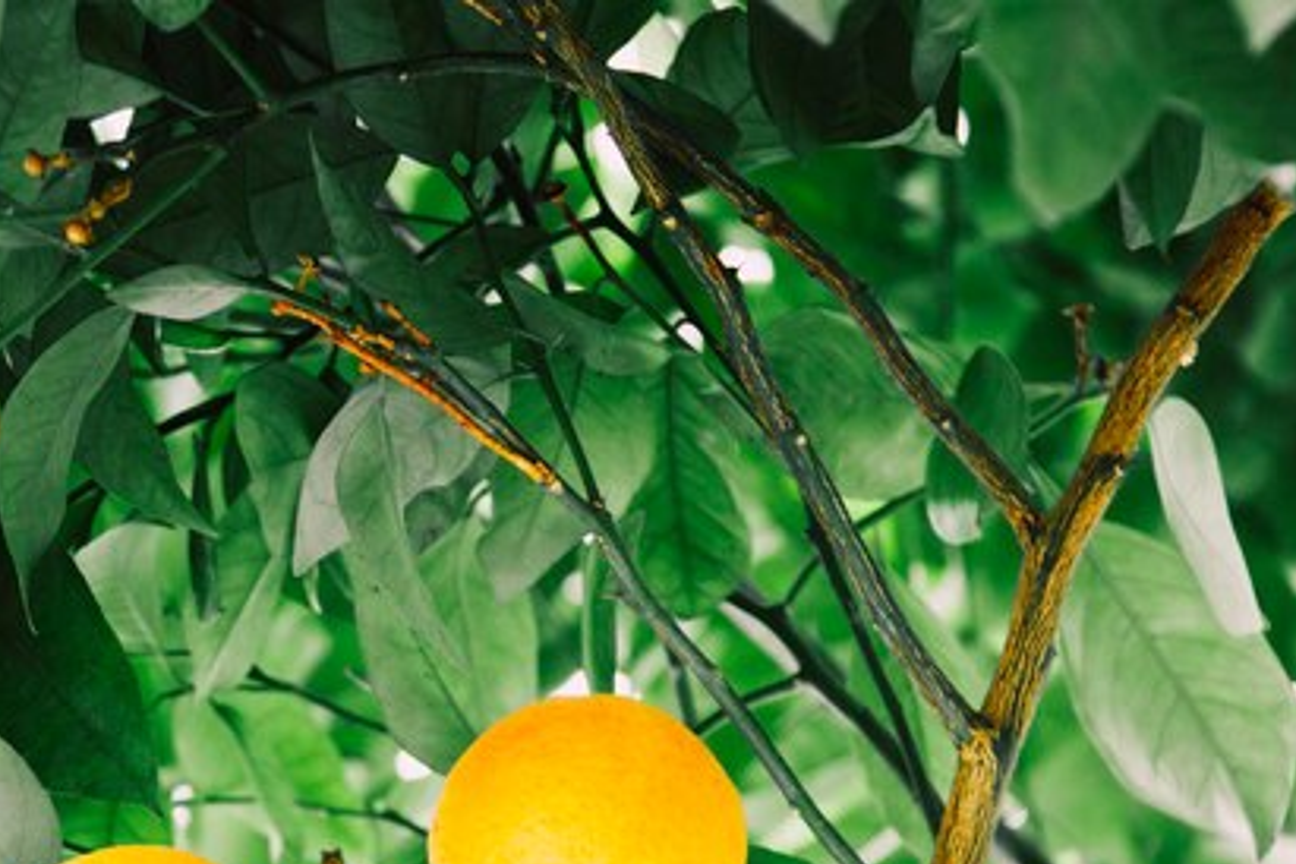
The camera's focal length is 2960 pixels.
Q: Quick question, how long is the green leaf at (1177, 692)? Use meters. Format: JSON
A: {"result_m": 0.084}
Q: Please work out how wide the green leaf at (1177, 692) is. Use meters. Format: JSON
A: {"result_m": 0.048}
Q: Measure how far the diagonal branch at (1026, 695) and the orange fruit at (588, 852) are from each other. Use meters. Format: JSON
A: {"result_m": 0.103}
